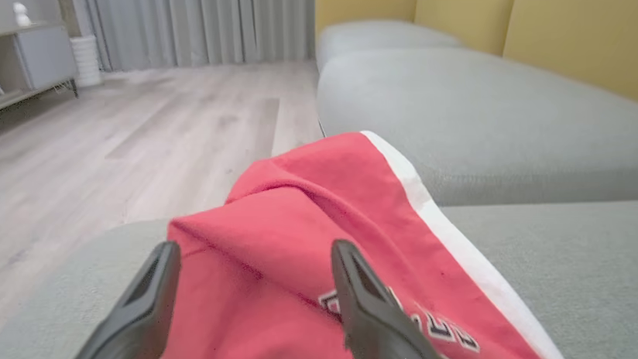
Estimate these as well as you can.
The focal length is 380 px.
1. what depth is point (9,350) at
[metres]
I'd estimate 0.236 m.
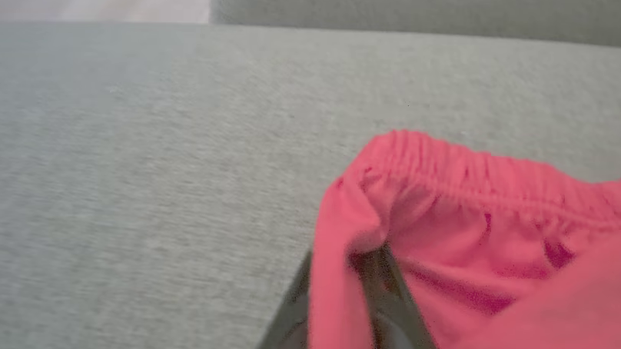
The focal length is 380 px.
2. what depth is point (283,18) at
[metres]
I'd estimate 0.346 m.
